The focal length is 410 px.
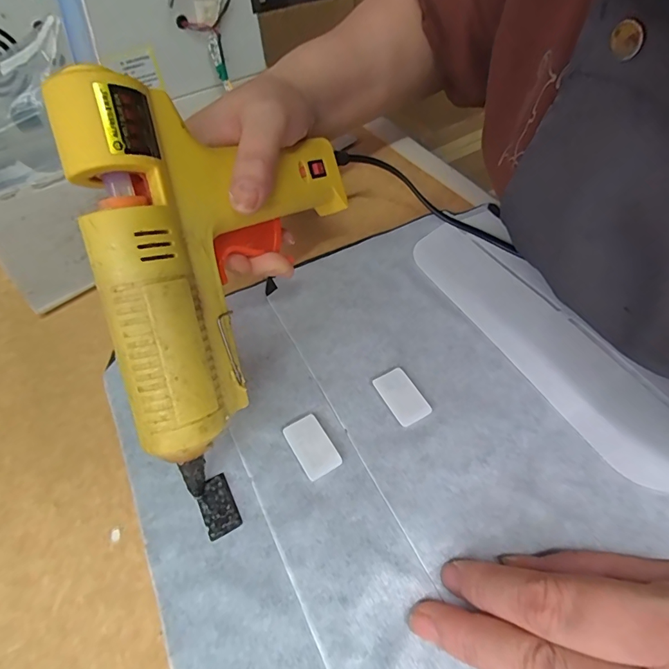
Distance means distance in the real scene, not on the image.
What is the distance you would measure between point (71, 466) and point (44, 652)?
0.267 ft

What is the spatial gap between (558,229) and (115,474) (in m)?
0.278

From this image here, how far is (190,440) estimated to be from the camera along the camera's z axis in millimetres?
181

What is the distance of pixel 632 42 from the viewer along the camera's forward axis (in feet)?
0.575

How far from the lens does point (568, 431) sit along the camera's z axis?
0.211 meters

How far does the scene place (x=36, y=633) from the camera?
176 millimetres

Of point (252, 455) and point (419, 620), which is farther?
point (252, 455)

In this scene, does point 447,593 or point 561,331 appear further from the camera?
point 561,331

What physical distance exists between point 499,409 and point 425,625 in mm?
108

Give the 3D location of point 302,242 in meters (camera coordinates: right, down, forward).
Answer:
(-0.024, -0.071, 0.316)

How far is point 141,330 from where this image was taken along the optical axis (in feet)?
0.561

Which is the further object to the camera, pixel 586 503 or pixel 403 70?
pixel 403 70

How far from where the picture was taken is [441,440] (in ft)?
0.695

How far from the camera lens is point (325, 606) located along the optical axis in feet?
0.571

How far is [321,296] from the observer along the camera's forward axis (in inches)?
10.92

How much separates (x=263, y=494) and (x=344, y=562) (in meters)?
0.050

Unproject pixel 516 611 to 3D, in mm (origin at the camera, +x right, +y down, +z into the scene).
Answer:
(63, 95, 142)

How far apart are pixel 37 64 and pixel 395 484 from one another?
469mm

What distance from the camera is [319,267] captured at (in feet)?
0.966

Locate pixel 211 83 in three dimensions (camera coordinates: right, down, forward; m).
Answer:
(-0.177, -0.362, 0.595)

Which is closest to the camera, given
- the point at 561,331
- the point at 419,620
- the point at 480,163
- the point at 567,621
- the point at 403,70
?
the point at 567,621

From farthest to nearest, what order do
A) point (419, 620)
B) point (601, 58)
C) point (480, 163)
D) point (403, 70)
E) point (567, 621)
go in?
point (480, 163), point (403, 70), point (601, 58), point (419, 620), point (567, 621)

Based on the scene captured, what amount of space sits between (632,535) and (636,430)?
52mm
